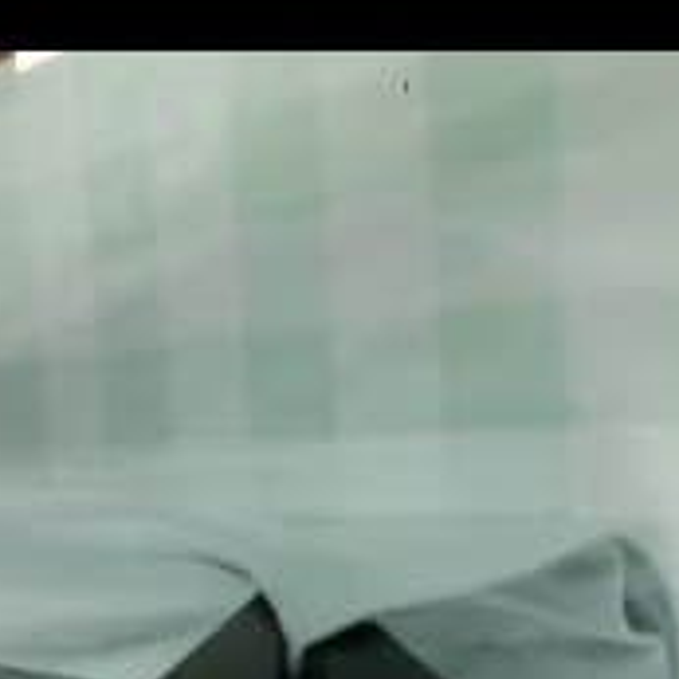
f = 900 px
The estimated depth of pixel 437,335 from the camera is 0.289 m.
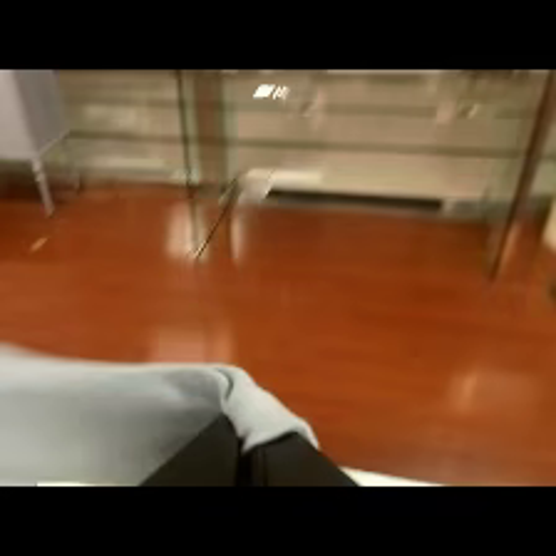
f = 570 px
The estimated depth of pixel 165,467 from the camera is 0.139 m.
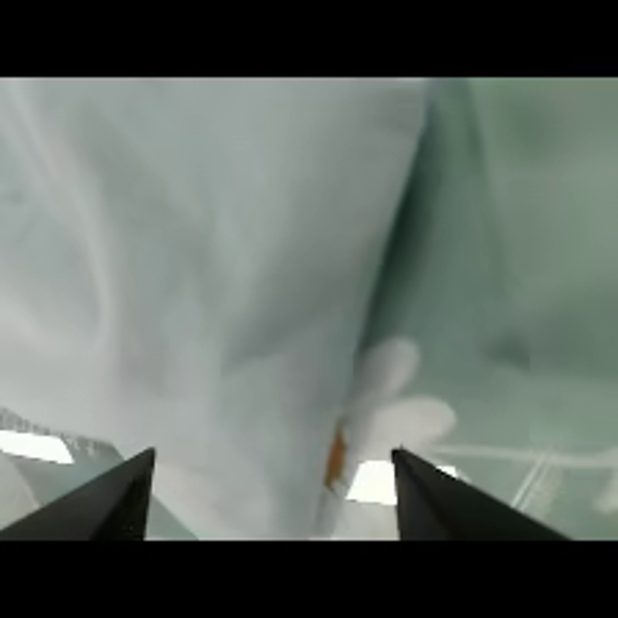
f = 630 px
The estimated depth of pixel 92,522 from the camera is 0.142 m.
